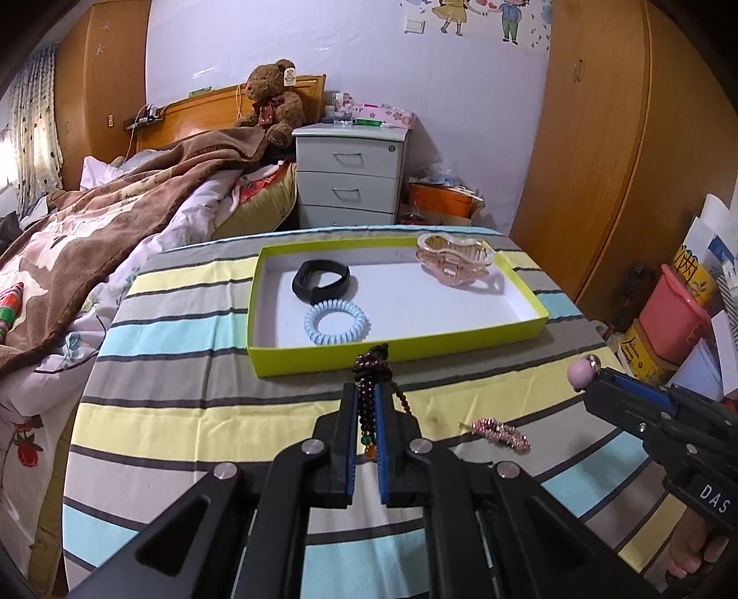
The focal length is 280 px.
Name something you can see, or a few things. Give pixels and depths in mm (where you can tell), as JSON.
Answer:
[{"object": "blue coil hair tie", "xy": [336, 322]}, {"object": "black band", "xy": [324, 279]}, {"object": "striped tablecloth", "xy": [185, 414], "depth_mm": 177}, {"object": "dark bead bracelet", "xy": [369, 369]}, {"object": "white nightstand", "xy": [349, 174], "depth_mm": 930}, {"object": "green tray", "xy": [396, 354], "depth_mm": 219}]

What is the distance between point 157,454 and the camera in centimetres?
14.8

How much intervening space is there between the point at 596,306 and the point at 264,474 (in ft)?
3.119

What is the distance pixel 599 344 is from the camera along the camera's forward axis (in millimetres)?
259

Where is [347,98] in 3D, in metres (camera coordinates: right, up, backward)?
(-0.086, 1.058, -1.072)

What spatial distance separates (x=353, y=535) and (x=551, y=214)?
44.82 inches

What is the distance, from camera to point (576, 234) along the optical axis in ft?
2.214

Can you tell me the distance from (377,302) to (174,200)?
689 mm

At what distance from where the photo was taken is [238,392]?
197 mm

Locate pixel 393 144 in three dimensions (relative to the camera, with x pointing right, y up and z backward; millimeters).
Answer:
(96, 584, -828)

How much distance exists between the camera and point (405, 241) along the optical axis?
0.326 metres

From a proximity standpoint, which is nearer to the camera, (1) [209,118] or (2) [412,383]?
(2) [412,383]

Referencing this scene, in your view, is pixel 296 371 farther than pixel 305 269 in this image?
No

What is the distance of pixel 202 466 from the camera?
0.493 ft

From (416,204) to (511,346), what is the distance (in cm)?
100.2

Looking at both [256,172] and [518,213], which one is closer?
[256,172]

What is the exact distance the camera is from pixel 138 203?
65.9 cm

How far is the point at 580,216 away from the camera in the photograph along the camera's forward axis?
0.646 meters
